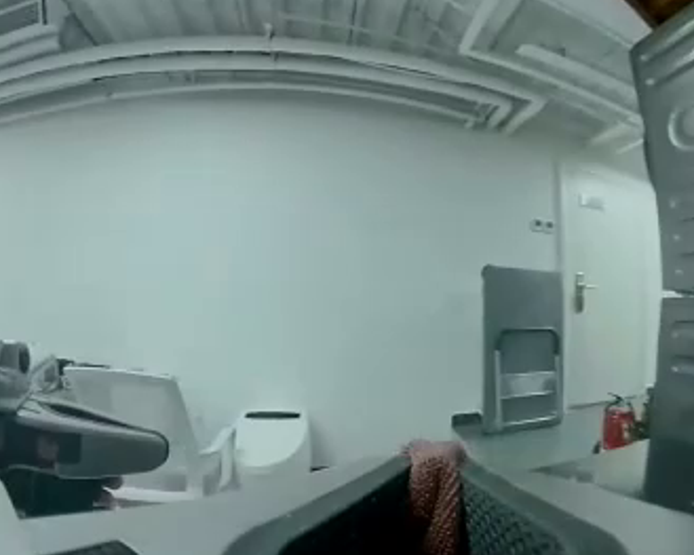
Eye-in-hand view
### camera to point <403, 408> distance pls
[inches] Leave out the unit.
77.3

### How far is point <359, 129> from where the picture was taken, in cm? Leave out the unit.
218.3

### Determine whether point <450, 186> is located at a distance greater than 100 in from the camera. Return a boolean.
false

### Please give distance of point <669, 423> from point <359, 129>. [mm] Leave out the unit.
2323

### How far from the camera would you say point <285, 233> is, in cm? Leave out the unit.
205.7

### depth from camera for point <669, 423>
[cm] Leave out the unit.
52.0

